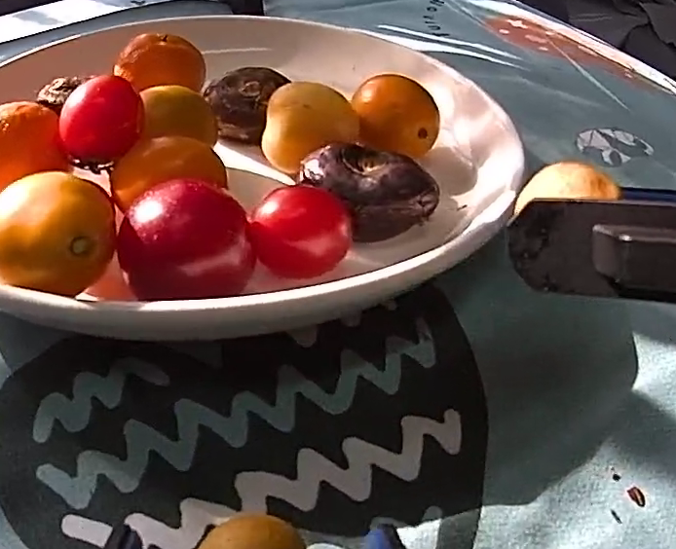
The distance between the lens and pixel x=582, y=512 is 0.146 m.
In this photo, of pixel x=336, y=513 and pixel x=81, y=120, the one closer to the camera is pixel x=336, y=513.
The distance between the lens and pixel x=462, y=435 is 0.161 m.
Depth comparison of pixel x=146, y=471 and pixel x=239, y=88: the farther is pixel x=239, y=88.
Pixel x=251, y=546 is at a depth of 0.109 m.
